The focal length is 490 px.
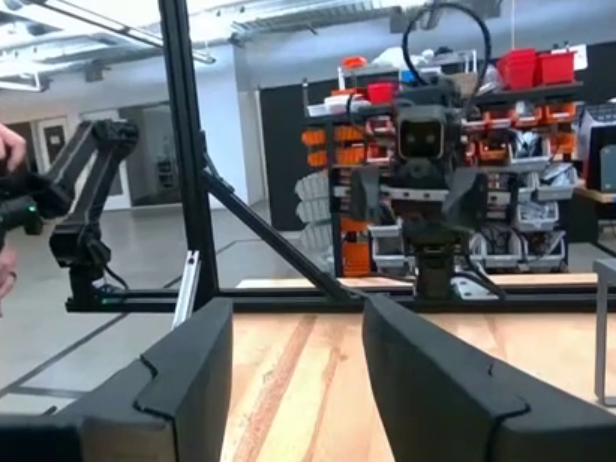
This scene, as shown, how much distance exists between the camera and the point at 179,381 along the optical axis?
0.214ft

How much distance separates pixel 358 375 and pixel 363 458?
0.481 ft

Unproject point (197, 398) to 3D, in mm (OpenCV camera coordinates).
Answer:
(-16, 23, 67)

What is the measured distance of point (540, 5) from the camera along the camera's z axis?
4.476m

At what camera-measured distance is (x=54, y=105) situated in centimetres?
491.0

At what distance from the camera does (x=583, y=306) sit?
2.294 ft

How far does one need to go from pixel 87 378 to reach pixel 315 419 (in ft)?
7.481

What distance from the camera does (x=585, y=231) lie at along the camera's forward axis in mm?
3836

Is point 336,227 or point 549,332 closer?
point 549,332

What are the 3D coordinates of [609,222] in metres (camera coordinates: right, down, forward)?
(2.176, -0.059, 3.824)

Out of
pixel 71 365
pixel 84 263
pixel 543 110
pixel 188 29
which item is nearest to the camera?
pixel 188 29

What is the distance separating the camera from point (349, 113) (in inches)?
100.90

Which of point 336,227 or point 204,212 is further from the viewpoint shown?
point 336,227

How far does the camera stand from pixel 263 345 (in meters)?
0.660

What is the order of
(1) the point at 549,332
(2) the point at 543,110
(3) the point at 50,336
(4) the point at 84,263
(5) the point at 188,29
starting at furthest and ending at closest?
1. (3) the point at 50,336
2. (2) the point at 543,110
3. (4) the point at 84,263
4. (5) the point at 188,29
5. (1) the point at 549,332

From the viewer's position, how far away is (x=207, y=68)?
502.6cm

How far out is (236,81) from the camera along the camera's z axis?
5.054m

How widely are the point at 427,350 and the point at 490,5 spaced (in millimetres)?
5134

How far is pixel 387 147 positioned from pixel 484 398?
242.4cm

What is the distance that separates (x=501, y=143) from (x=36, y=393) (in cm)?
244.0

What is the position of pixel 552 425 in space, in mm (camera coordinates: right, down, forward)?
(28, 22, 59)

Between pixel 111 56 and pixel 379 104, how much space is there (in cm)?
370.7

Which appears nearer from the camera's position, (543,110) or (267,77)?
(543,110)
